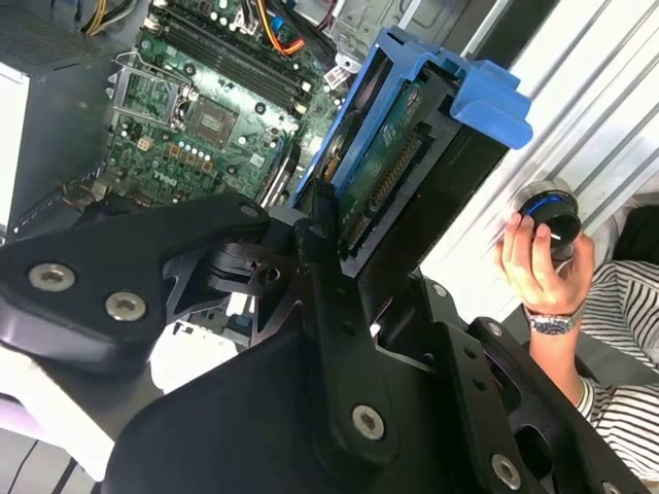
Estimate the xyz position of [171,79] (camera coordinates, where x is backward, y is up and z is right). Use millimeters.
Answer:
(-390, 159, -150)

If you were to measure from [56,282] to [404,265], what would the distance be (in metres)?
0.087

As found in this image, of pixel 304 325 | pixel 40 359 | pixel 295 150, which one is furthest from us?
pixel 295 150

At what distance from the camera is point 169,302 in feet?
0.300

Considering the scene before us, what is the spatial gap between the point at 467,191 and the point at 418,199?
0.013 metres

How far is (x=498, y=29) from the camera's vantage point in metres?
0.228

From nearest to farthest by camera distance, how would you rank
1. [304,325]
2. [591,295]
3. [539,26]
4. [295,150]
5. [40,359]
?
[40,359] < [304,325] < [539,26] < [295,150] < [591,295]

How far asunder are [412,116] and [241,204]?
5.2cm

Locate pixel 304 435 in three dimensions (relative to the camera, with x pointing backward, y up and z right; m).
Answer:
(-0.064, -0.030, -0.004)

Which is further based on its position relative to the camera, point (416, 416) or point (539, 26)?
point (539, 26)

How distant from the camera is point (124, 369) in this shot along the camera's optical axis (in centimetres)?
6.5

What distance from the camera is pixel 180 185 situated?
1.491ft

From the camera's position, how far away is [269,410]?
0.066m

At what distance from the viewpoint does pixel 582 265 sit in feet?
1.508

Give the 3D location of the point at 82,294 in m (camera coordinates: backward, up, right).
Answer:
(-0.065, -0.008, -0.039)

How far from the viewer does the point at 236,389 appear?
0.067m

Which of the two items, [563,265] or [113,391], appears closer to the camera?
[113,391]

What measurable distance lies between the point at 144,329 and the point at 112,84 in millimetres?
386

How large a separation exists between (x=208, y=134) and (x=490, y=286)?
39.7 cm

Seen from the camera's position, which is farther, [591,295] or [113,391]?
[591,295]

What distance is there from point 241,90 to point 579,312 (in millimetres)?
478

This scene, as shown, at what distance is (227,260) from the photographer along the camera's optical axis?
103mm

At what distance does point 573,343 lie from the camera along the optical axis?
0.537m
